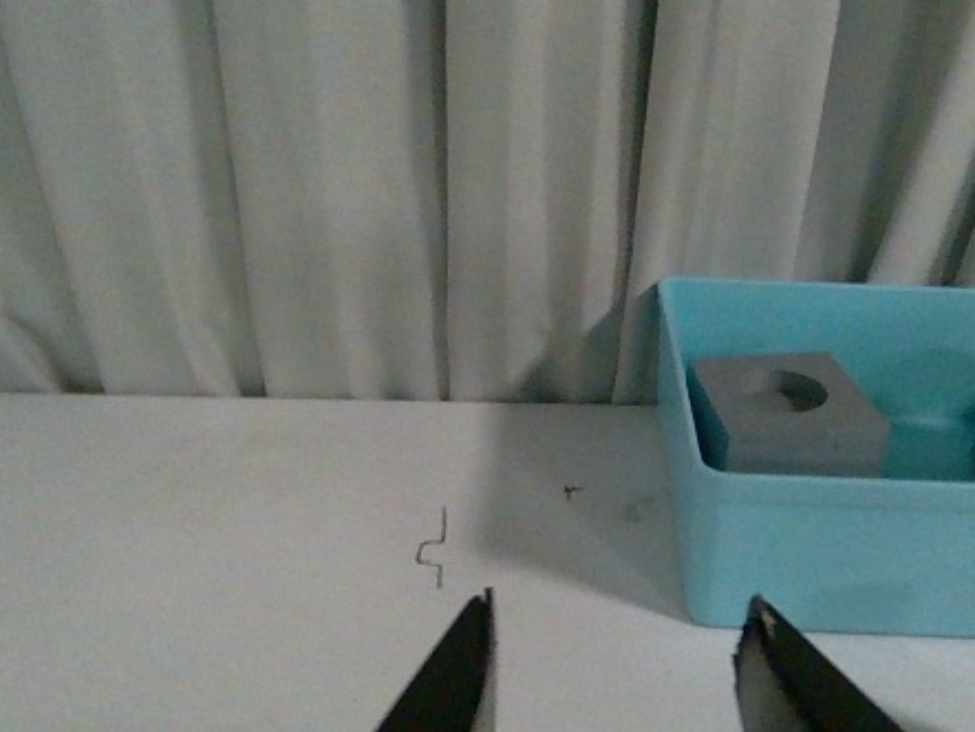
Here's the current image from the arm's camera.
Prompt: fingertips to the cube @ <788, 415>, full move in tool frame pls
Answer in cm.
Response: Right 13.9 centimeters / down 17.1 centimeters / forward 34.2 centimeters.

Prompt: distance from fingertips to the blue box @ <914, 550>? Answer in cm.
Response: 36.8 centimeters.

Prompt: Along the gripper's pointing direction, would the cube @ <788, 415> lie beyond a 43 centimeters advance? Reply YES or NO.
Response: NO.

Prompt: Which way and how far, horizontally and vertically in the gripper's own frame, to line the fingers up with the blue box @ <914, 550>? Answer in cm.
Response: Right 18.0 centimeters / down 19.5 centimeters.

